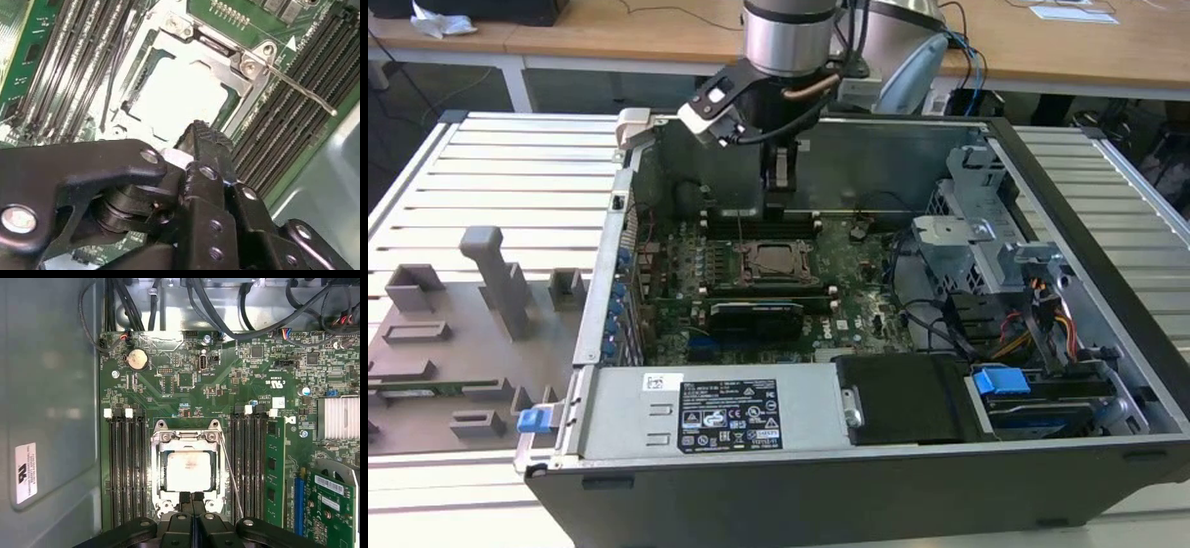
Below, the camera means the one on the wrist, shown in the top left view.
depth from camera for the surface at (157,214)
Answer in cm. 11.2 centimeters.
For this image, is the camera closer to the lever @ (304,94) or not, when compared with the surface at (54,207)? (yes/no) No.
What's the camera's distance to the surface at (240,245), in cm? 10.6 centimeters.
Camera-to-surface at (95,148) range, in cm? 10.2 centimeters.
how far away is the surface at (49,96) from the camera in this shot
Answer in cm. 22.0 centimeters.
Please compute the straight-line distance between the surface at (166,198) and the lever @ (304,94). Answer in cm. 14.0 centimeters.
